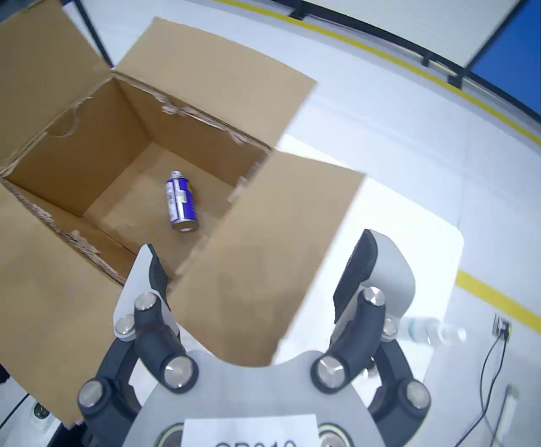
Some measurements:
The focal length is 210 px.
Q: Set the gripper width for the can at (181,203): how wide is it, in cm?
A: 4.4 cm.
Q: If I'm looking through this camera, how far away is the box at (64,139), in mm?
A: 299 mm.
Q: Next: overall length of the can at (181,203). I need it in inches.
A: 4.7 in.
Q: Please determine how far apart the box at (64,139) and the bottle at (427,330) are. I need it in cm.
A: 60.5 cm.
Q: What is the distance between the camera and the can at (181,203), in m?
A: 0.362 m.
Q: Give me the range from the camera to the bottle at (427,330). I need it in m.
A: 0.271 m.
